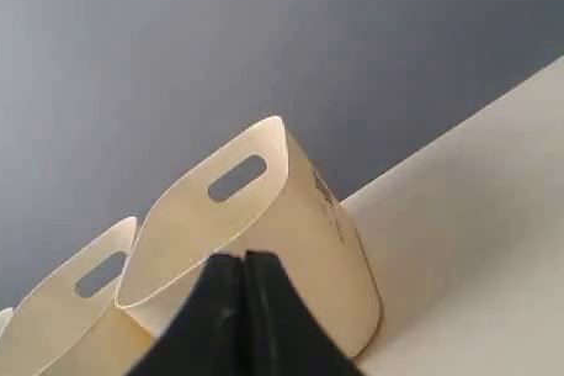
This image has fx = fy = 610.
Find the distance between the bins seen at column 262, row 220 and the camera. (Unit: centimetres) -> 42.0
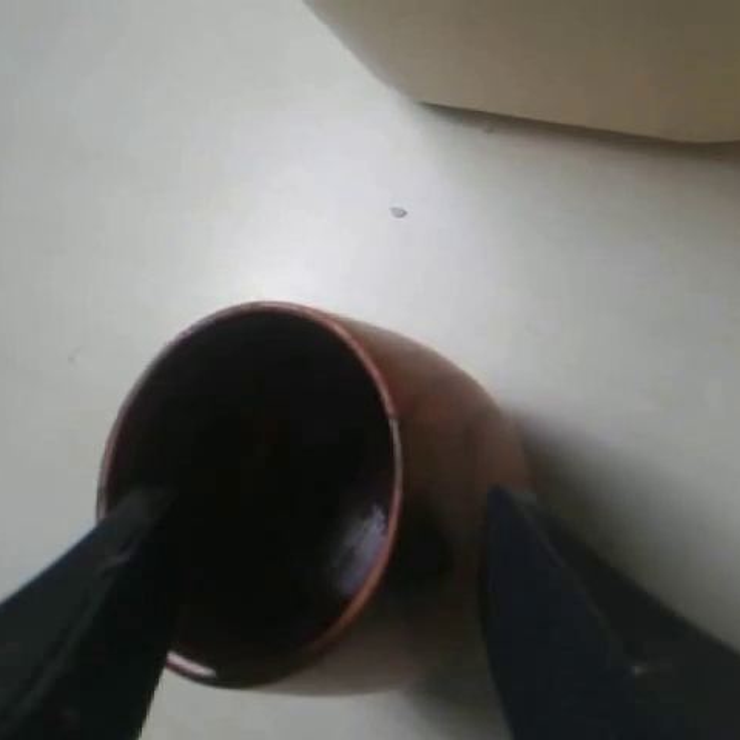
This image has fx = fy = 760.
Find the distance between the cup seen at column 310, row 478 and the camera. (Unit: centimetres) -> 19.1
